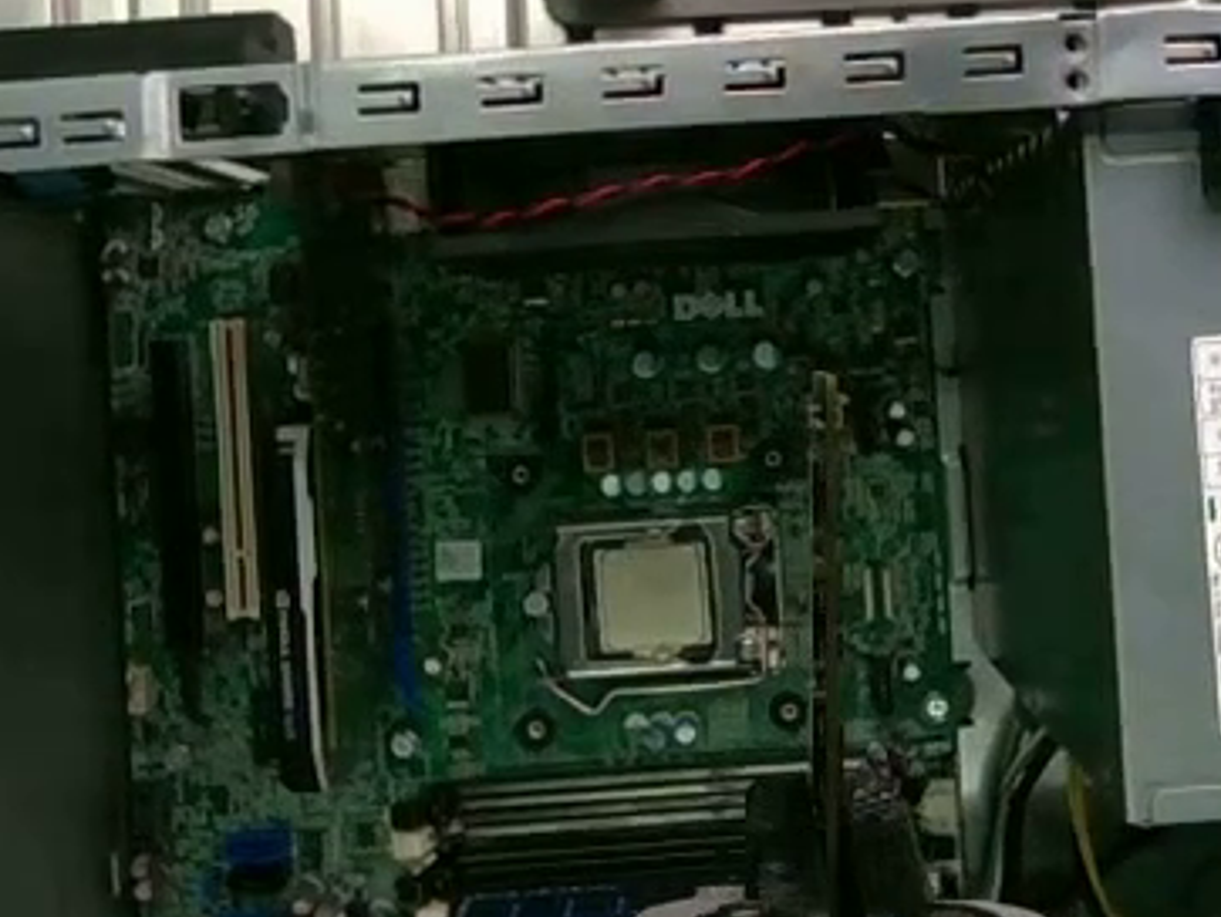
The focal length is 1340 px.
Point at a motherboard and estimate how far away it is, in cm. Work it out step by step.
Pixel: (463, 514)
Edge pixels: (126, 622), (948, 591)
Apparent span = √((948 − 126)² + (622 − 591)²) = 823 px
True span ≈ 24.2 cm
Depth = focal length × true span ÷ apparent span = 1340 × 24.2 ÷ 823 = 39.4 cm
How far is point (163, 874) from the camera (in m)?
0.386
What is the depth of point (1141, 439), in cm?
25.8
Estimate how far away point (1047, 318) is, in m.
0.295
